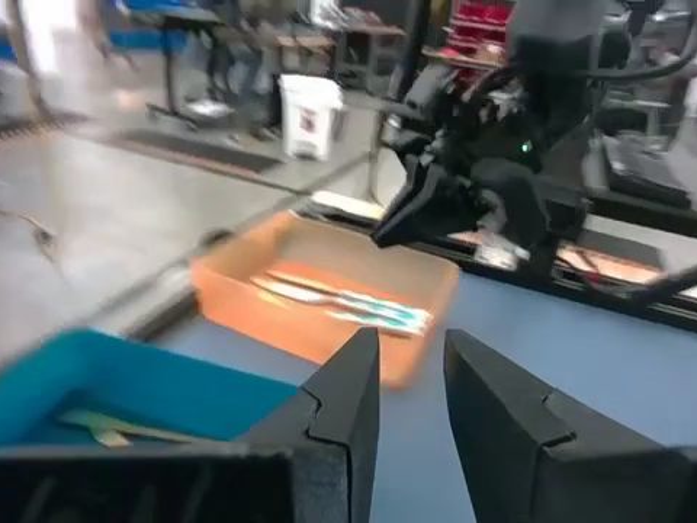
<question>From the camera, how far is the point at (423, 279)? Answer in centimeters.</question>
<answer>58.8 cm</answer>
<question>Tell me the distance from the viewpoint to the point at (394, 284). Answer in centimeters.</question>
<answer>60.5 cm</answer>
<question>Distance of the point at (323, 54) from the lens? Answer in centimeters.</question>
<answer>518.3 cm</answer>
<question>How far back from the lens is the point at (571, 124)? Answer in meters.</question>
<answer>0.350 m</answer>
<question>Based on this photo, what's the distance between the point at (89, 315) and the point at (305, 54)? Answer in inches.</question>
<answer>157.7 in</answer>
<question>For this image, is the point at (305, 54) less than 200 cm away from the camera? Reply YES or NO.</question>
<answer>NO</answer>
